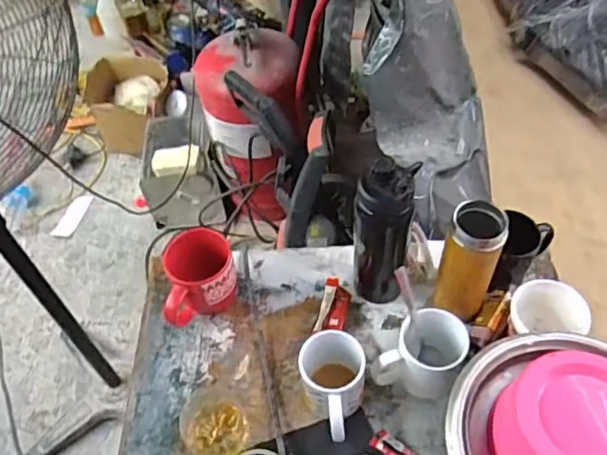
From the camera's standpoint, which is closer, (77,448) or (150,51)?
(77,448)

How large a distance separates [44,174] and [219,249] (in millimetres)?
1511

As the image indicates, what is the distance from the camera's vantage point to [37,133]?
7.934 feet

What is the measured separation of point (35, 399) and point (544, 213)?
158.8 centimetres

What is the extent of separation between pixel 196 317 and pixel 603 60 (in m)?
1.902

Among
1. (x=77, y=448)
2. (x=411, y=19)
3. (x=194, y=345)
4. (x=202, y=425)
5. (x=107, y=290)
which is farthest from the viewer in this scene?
(x=107, y=290)

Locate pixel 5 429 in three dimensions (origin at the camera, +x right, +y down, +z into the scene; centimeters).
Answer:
(-79.8, 54.1, 153.2)

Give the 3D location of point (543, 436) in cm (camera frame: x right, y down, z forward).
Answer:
(23.0, 20.0, 54.9)

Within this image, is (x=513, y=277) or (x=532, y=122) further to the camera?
(x=532, y=122)

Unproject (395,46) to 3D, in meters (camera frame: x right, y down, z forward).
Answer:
(0.164, -0.325, 1.025)

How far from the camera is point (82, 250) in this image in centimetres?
188.5

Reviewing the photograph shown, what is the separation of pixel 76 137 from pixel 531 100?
1794 millimetres

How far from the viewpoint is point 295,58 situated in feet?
4.927

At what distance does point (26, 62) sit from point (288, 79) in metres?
1.652

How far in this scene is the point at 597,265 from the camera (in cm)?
170.6

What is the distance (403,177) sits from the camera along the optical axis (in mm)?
646

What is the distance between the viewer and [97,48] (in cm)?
264.3

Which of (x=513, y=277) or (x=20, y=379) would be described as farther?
(x=20, y=379)

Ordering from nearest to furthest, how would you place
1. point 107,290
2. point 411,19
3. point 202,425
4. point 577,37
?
point 202,425 < point 411,19 < point 107,290 < point 577,37

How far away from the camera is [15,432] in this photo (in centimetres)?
152.4

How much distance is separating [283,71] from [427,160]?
0.599 meters

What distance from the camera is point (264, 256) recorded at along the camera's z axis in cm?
90.4

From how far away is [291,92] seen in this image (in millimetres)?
1514
